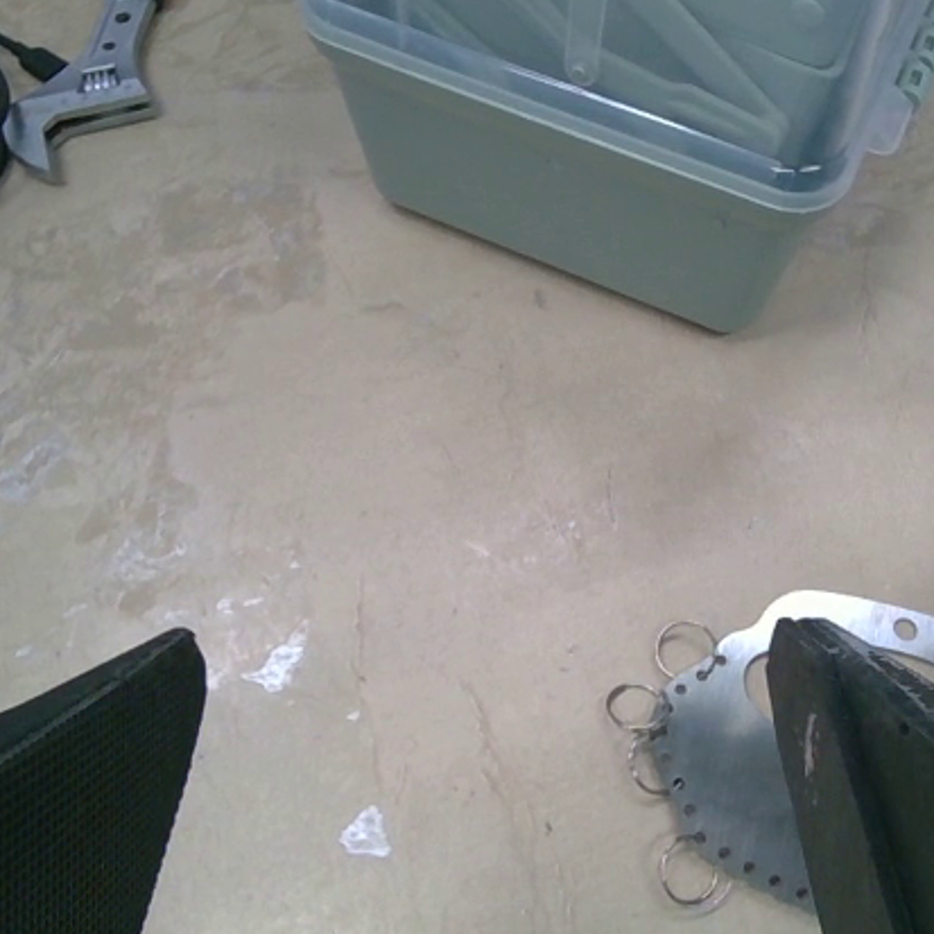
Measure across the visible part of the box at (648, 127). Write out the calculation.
Real size ≈ 21.3 cm
Opposite edges: (356, 127), (905, 127)
Apparent size = 905 - 356 = 549 px
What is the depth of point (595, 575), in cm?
38.1
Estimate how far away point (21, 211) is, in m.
0.45
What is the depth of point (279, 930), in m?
0.32
